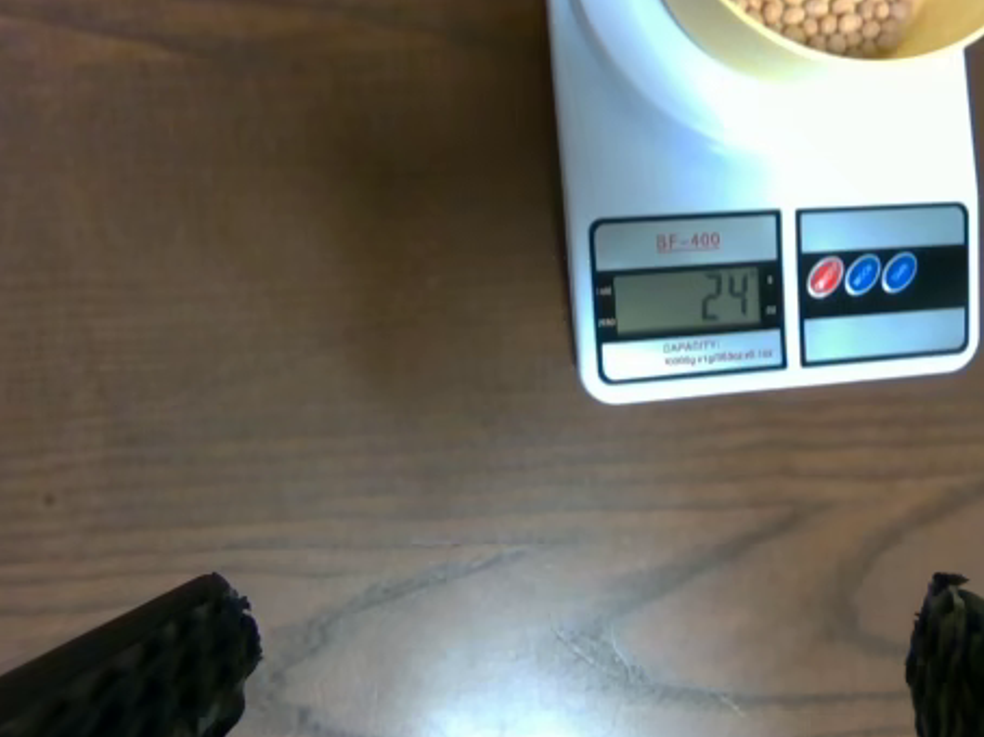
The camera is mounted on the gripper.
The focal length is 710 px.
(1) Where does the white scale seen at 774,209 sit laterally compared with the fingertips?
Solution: 64mm to the right
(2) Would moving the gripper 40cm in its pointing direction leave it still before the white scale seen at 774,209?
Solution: No
